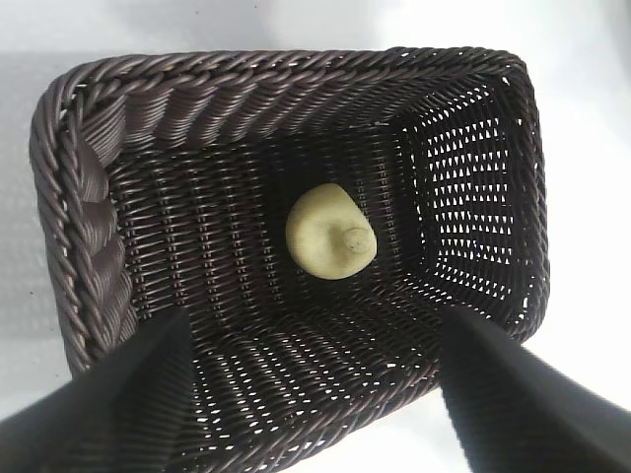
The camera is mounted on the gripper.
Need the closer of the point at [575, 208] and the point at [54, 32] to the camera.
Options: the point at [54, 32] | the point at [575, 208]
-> the point at [54, 32]
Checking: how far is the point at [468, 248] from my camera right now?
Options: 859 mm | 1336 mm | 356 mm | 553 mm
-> 356 mm
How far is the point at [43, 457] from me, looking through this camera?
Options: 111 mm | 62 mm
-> 62 mm
